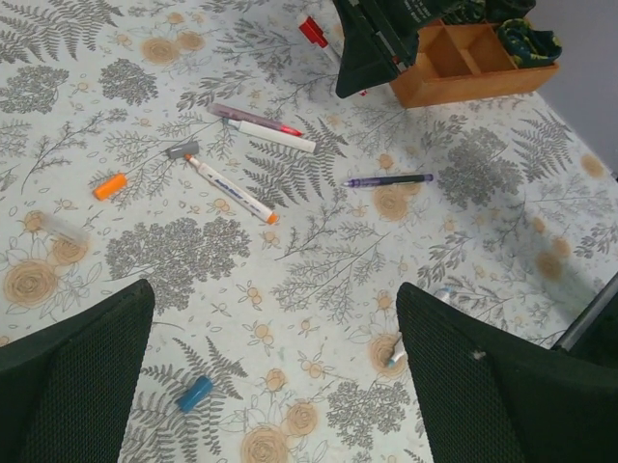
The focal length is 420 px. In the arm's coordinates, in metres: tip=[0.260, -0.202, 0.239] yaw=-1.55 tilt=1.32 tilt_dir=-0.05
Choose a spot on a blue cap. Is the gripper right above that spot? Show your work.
Blue cap: at (194, 393)
Going straight down, the gripper lands at: (204, 369)
Gap right in the picture ≈ -0.007 m
Gap up in the picture ≈ -0.019 m
Picture right, in the arm's axes = (cos(yaw), sin(yaw)) = (cos(-1.55), sin(-1.55)) = (0.021, -1.000)
Picture up, in the arm's axes = (-sin(yaw), cos(yaw)) = (1.000, 0.021)
Move = gap right · picture right + gap up · picture up = -0.007 · (0.021, -1.000) + (-0.019) · (1.000, 0.021) = (-0.019, 0.007) m
Goal = tip + move = (0.260, -0.202) + (-0.019, 0.007) = (0.241, -0.195) m
Length of the move = √((-0.019)² + 0.007²) = 0.02025 m
Lined up (within 0.02 m)? 0.02025 ≥ 0.02, so no
